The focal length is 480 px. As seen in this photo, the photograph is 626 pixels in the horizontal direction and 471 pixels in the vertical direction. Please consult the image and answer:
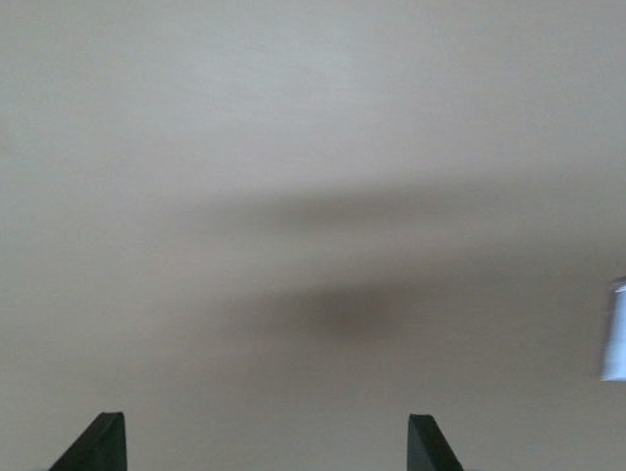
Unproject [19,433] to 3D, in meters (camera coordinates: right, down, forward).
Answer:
(-0.271, 0.183, 0.426)

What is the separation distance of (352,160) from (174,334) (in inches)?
8.20

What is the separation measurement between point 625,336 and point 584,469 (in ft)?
0.428

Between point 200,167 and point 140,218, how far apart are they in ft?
0.215

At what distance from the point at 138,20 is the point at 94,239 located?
0.173 meters

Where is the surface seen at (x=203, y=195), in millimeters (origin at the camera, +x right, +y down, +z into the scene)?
(-87, -31, 378)

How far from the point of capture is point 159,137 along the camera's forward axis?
0.368 meters

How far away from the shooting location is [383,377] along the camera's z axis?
41.2 cm

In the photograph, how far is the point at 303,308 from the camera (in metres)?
0.398

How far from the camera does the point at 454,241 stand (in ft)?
1.265

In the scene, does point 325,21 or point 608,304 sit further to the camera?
point 608,304

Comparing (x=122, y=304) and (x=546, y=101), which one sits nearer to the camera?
(x=546, y=101)

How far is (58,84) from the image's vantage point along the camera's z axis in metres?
0.359

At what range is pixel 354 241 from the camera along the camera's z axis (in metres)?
0.386

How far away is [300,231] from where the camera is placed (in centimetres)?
38.4

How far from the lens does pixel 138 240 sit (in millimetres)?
386

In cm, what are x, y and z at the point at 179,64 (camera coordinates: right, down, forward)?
(-10.0, -12.7, 35.6)

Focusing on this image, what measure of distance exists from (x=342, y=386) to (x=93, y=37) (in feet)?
1.123

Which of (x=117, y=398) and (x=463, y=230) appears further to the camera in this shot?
(x=117, y=398)

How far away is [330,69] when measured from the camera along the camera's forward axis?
357 millimetres

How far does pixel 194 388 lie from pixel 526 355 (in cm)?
28.7

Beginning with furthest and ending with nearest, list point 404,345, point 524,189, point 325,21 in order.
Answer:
point 404,345 → point 524,189 → point 325,21

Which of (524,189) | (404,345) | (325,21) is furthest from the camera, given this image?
(404,345)
